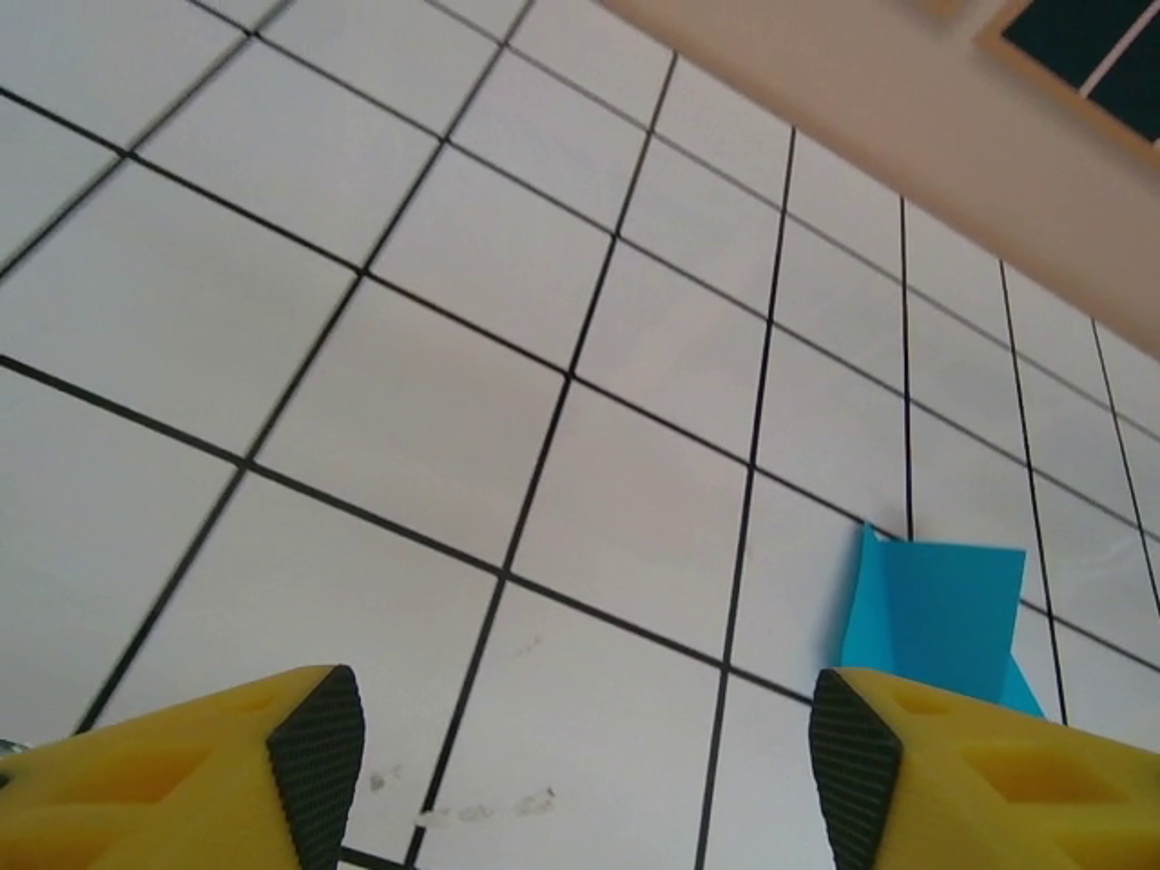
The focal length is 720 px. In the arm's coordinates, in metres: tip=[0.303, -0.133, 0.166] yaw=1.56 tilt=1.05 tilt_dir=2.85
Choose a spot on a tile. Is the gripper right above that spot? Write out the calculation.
Tile: at (164, 303)
Where the gripper would land: (355, 785)
Error right in the picture ≈ -0.095 m
Error up in the picture ≈ 0.157 m
Picture right, in the arm's axes = (cos(yaw), sin(yaw)) = (cos(1.56), sin(1.56)) = (0.011, 1.000)
Picture up, in the arm's axes = (-sin(yaw), cos(yaw)) = (-1.000, 0.011)
Move = error right × picture right + error up × picture up = -0.095 × (0.011, 1.000) + 0.157 × (-1.000, 0.011) = (-0.158, -0.093) m
Goal = tip + move = (0.303, -0.133) + (-0.158, -0.093) = (0.145, -0.226) m
Length of the move = √((-0.158)² + (-0.093)²) = 0.183 m
Lined up (within 0.02 m)? 0.183 ≥ 0.02, so no
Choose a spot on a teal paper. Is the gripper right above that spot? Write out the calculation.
Teal paper: at (936, 606)
Where the gripper would land: (355, 785)
Error right in the picture ≈ 0.239 m
Error up in the picture ≈ 0.080 m
Picture right, in the arm's axes = (cos(yaw), sin(yaw)) = (cos(1.56), sin(1.56)) = (0.011, 1.000)
Picture up, in the arm's axes = (-sin(yaw), cos(yaw)) = (-1.000, 0.011)
Move = error right × picture right + error up × picture up = 0.239 × (0.011, 1.000) + 0.080 × (-1.000, 0.011) = (-0.077, 0.240) m
Goal = tip + move = (0.303, -0.133) + (-0.077, 0.240) = (0.226, 0.107) m
Length of the move = √((-0.077)² + 0.240²) = 0.252 m
Lined up (within 0.02 m)? 0.252 ≥ 0.02, so no
